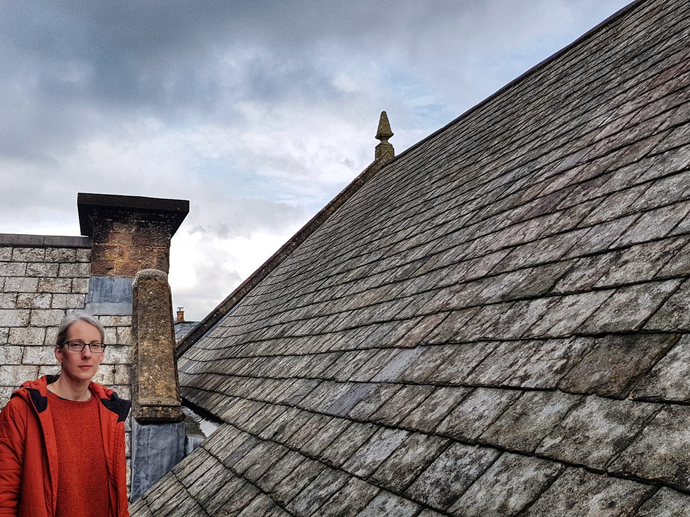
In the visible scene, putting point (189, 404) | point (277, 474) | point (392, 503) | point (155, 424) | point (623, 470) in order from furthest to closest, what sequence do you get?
1. point (189, 404)
2. point (155, 424)
3. point (277, 474)
4. point (392, 503)
5. point (623, 470)

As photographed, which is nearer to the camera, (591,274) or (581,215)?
(591,274)

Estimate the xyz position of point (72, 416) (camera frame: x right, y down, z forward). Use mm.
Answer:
(-1216, 706, 2645)

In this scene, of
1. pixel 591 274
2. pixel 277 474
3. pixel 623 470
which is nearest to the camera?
pixel 623 470

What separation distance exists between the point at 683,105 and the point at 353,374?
2.51 m

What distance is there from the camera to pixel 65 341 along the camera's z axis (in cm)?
262

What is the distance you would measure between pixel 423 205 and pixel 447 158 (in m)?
1.41

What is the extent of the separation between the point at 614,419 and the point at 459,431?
66 centimetres

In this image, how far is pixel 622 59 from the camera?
5241 mm

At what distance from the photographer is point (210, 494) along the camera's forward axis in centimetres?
368

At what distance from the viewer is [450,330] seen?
3.17m

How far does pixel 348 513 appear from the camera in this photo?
7.64ft

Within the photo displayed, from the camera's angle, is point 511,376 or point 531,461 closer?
point 531,461

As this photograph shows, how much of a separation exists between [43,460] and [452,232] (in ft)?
10.6

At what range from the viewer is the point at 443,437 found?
229 cm

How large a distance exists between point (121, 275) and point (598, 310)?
646 cm

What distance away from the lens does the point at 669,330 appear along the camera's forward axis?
190 centimetres

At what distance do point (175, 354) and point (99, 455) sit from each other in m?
3.53

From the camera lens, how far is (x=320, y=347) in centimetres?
465

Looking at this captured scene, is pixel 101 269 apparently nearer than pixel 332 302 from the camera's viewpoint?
No

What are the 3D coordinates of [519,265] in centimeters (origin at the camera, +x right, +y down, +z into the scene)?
(96, 4, 324)

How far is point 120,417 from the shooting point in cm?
280

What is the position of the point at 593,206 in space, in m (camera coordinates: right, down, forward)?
(1.34, -0.28, 3.17)
